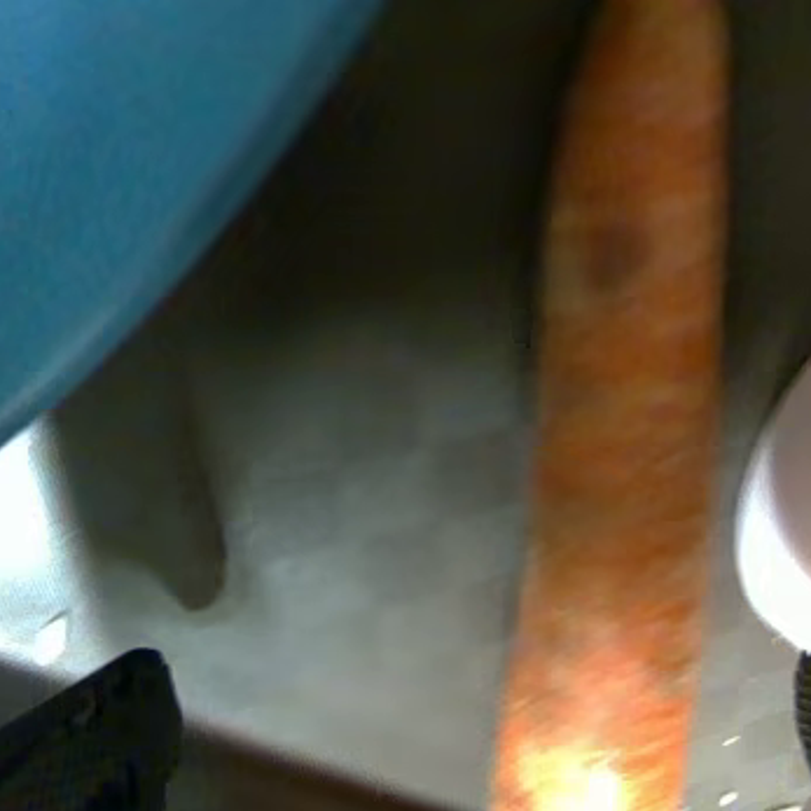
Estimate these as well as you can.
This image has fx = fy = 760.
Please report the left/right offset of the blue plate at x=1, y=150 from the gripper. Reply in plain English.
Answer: Roughly 49 mm to the left for the blue plate at x=1, y=150.
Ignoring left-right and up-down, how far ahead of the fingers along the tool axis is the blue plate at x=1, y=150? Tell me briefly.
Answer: 11 mm ahead.
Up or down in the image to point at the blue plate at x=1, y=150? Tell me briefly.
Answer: Up.
